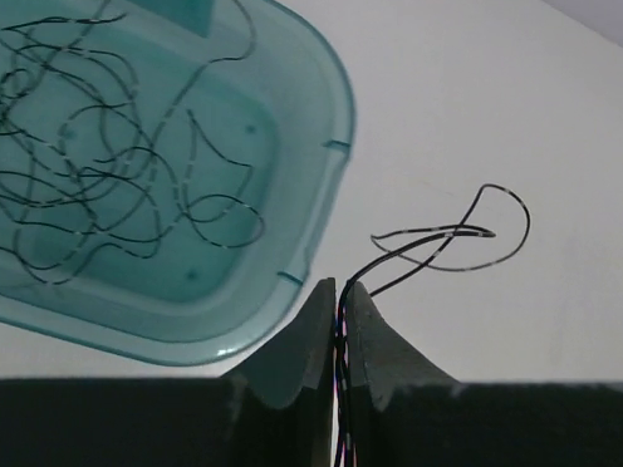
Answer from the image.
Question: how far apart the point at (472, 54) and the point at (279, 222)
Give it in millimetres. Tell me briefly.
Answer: roughly 286 mm

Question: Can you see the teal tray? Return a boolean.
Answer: True

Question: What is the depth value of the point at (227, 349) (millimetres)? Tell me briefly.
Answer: Around 304 mm.

